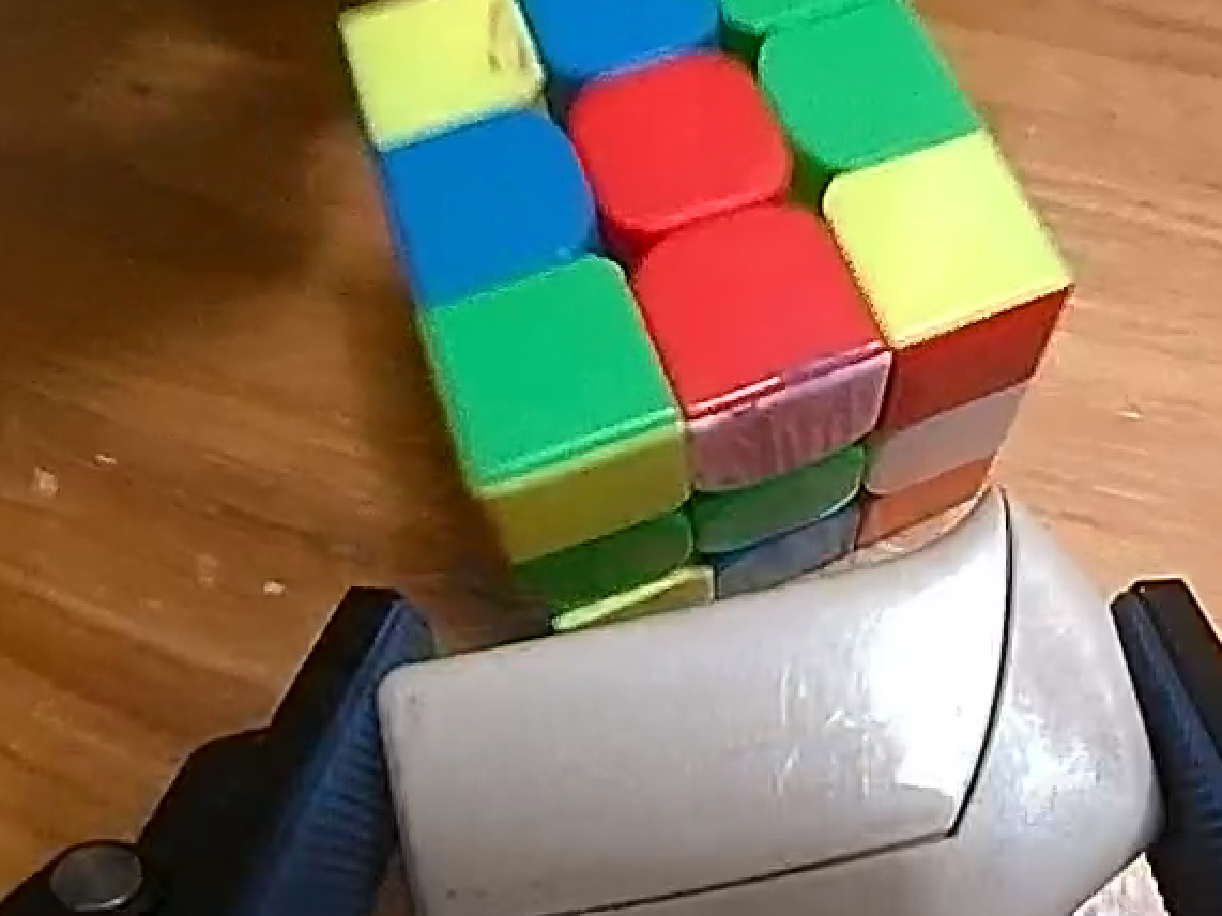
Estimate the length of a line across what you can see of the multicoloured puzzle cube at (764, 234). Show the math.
Physical size ≈ 5.3 cm
Edge pixels: (422, 339), (1004, 162)
Size in pixels = sqrt((1004 - 422)^2 + (339 - 162)^2) = 608 px
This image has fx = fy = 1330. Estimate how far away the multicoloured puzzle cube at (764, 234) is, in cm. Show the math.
Distance = focal length * physical size / size in pixels = 1330 * 5.3 / 608 = 11.6 cm
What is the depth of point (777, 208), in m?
0.11
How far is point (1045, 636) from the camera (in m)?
0.10
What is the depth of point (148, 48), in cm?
19.1
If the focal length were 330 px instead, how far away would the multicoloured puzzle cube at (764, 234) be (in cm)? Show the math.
Distance = focal length * physical size / size in pixels = 330 * 5.3 / 608 = 2.9 cm
